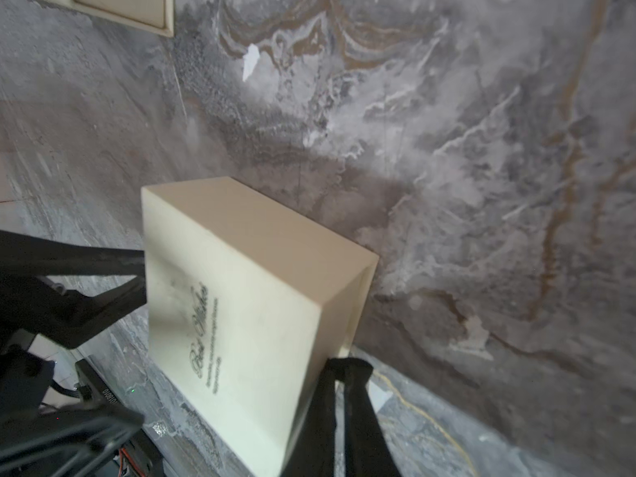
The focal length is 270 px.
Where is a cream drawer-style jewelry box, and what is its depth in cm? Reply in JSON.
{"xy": [258, 281], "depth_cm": 7.4}
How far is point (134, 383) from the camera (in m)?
0.273
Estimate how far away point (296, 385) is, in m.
0.075
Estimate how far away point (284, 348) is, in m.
0.074
